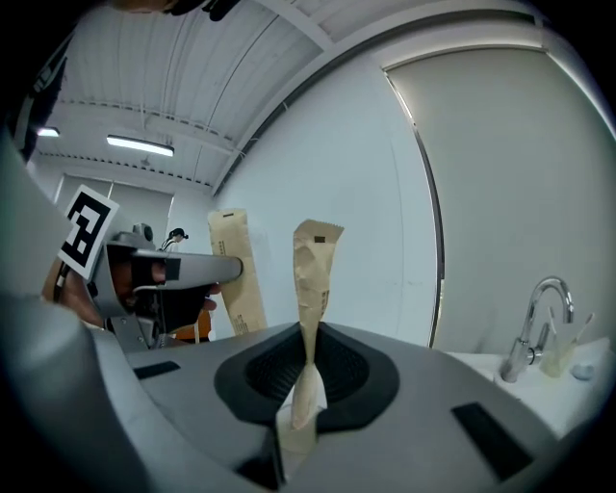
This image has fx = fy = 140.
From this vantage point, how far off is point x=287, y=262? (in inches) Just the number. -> 33.4
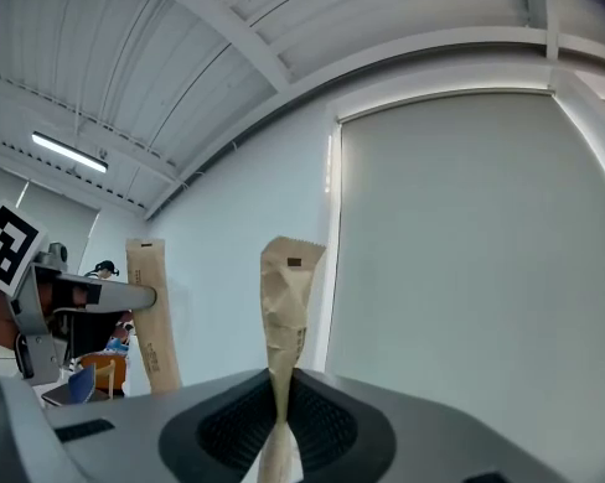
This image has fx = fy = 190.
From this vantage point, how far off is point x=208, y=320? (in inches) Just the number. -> 37.9
